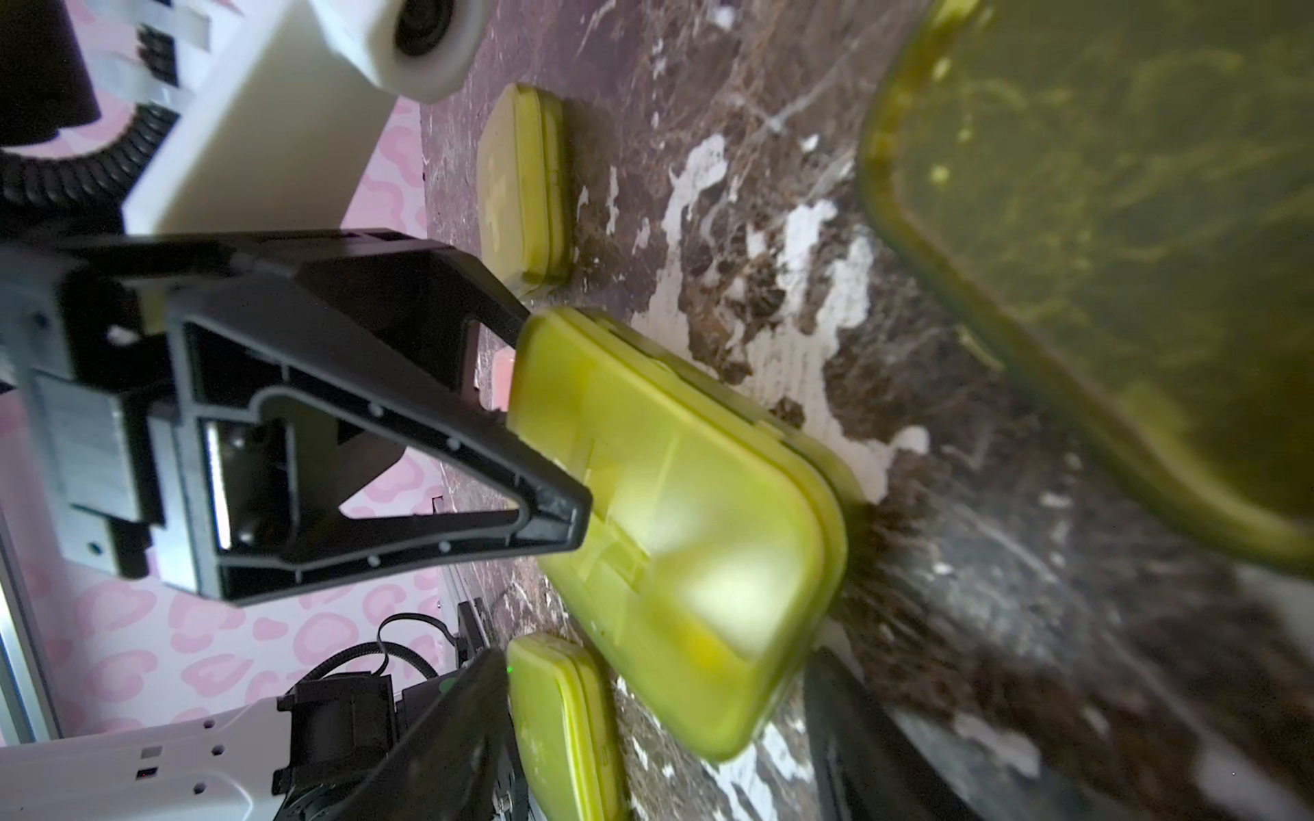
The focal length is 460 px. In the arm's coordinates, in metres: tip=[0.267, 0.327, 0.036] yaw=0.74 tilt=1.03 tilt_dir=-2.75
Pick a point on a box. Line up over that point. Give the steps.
Box: at (683, 512)
Where the gripper would land: (685, 659)
Gap right in the image ~ -0.002 m
Gap up in the image ~ 0.030 m
Image right, in the arm's axes = (cos(yaw), sin(yaw)) = (cos(0.74), sin(0.74)) = (0.738, 0.674)
Image up, in the arm's axes = (-sin(yaw), cos(yaw)) = (-0.674, 0.738)
Move = gap right * image right + gap up * image up = -0.002 * (0.738, 0.674) + 0.030 * (-0.674, 0.738) = (-0.022, 0.021) m
Target = tip + move = (0.267, 0.327) + (-0.022, 0.021) = (0.245, 0.348) m
Length of the move = sqrt((-0.022)**2 + 0.021**2) = 0.030 m
Lined up already (within 0.02 m)? 0.030 >= 0.02, so no
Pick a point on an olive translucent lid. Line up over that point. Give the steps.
Olive translucent lid: at (1137, 249)
Where the gripper would land: (685, 659)
Gap right in the image ~ 0.055 m
Gap up in the image ~ 0.074 m
Image right, in the arm's axes = (cos(yaw), sin(yaw)) = (cos(0.74), sin(0.74)) = (0.738, 0.674)
Image up, in the arm's axes = (-sin(yaw), cos(yaw)) = (-0.674, 0.738)
Move = gap right * image right + gap up * image up = 0.055 * (0.738, 0.674) + 0.074 * (-0.674, 0.738) = (-0.009, 0.092) m
Target = tip + move = (0.267, 0.327) + (-0.009, 0.092) = (0.258, 0.419) m
Length of the move = sqrt((-0.009)**2 + 0.092**2) = 0.092 m
Lined up already (within 0.02 m)? 0.092 >= 0.02, so no
